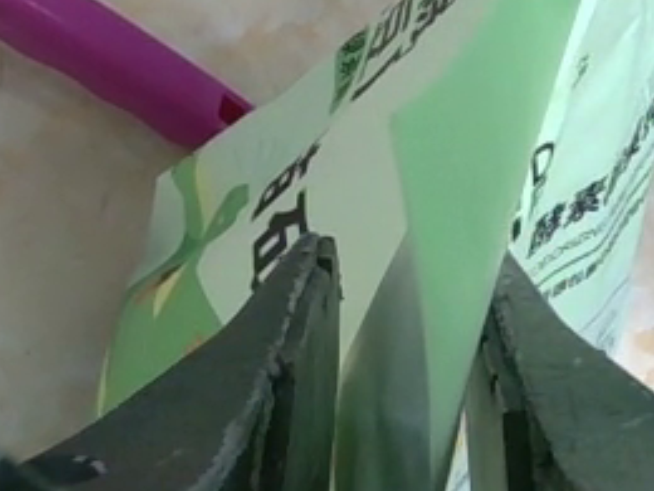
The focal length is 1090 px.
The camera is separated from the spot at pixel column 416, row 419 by 13.5cm.
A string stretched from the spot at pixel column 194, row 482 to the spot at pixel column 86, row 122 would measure 32.9cm.
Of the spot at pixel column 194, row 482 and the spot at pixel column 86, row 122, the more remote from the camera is the spot at pixel column 86, row 122.
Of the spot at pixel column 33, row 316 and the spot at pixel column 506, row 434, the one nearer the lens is the spot at pixel column 506, row 434.
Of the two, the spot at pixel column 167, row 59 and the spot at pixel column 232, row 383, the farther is the spot at pixel column 167, row 59.
